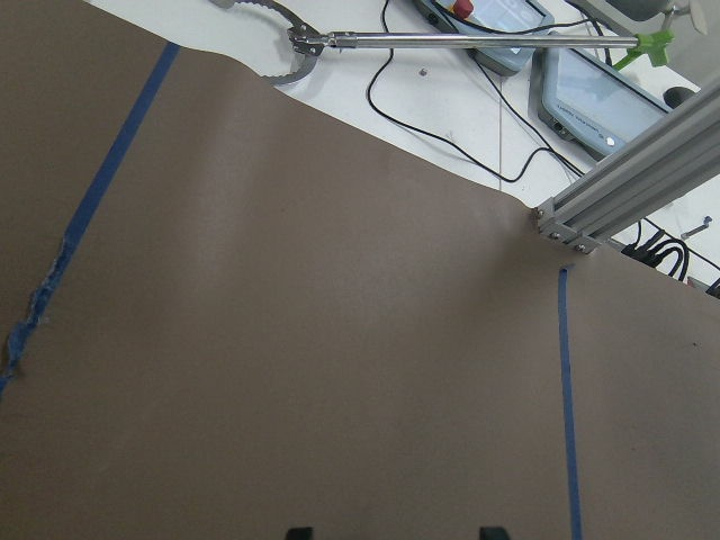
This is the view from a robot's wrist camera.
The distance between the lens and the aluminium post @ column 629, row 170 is 43 cm.
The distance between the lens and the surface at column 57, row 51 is 37 cm.
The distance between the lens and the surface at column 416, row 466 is 36 cm.
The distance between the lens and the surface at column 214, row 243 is 36 cm.
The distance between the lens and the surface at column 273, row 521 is 30 cm.
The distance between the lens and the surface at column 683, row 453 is 48 cm.
